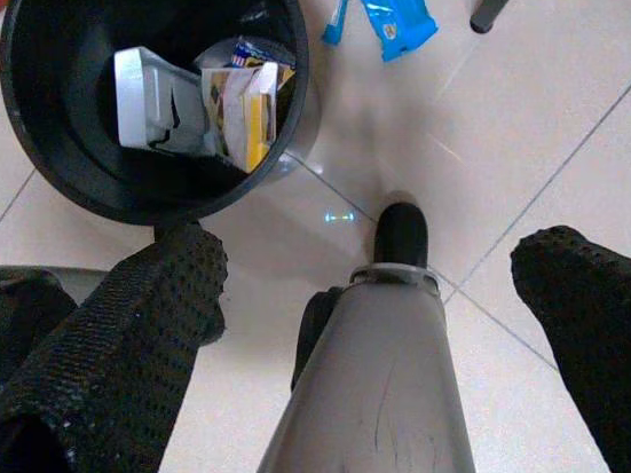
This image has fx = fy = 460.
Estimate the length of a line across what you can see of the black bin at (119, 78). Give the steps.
True size ~ 25.4 cm
Edge pixels: (1, 78), (308, 78)
Size in pixels = 308 - 1 = 307 px
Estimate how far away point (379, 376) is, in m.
0.148
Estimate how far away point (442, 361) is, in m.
0.173
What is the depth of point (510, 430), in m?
0.610
